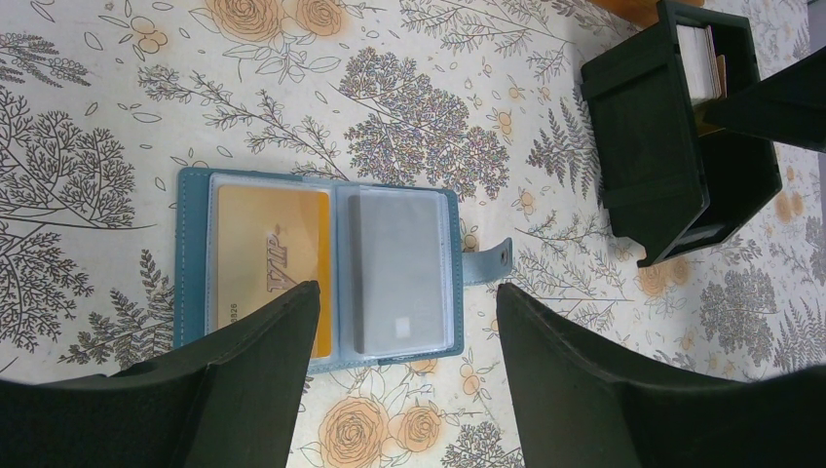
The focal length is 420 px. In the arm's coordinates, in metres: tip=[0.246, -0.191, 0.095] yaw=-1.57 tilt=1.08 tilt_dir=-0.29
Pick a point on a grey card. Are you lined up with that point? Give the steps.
Grey card: at (399, 268)
Where the gripper would land if lowered straight down: (337, 292)
Offset right in the image ≈ 0.035 m
Offset up in the image ≈ 0.014 m
Image right, in the arm's axes = (cos(yaw), sin(yaw)) = (cos(-1.57), sin(-1.57)) = (0.001, -1.000)
Image up, in the arm's axes = (-sin(yaw), cos(yaw)) = (1.000, 0.001)
Move = offset right × image right + offset up × image up = 0.035 × (0.001, -1.000) + 0.014 × (1.000, 0.001) = (0.014, -0.035) m
New position = tip + move = (0.246, -0.191) + (0.014, -0.035) = (0.260, -0.226) m
Length of the move = √(0.014² + (-0.035)²) = 0.038 m
Lined up (within 0.02 m)? 0.038 ≥ 0.02, so no
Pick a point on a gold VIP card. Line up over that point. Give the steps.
Gold VIP card: at (263, 253)
Where the gripper would land if lowered straight down: (337, 292)
Offset right in the image ≈ -0.039 m
Offset up in the image ≈ 0.018 m
Image right, in the arm's axes = (cos(yaw), sin(yaw)) = (cos(-1.57), sin(-1.57)) = (0.001, -1.000)
Image up, in the arm's axes = (-sin(yaw), cos(yaw)) = (1.000, 0.001)
Move = offset right × image right + offset up × image up = -0.039 × (0.001, -1.000) + 0.018 × (1.000, 0.001) = (0.018, 0.039) m
New position = tip + move = (0.246, -0.191) + (0.018, 0.039) = (0.264, -0.152) m
Length of the move = √(0.018² + 0.039²) = 0.043 m
Lined up to begin with (within 0.02 m)? 0.043 ≥ 0.02, so no
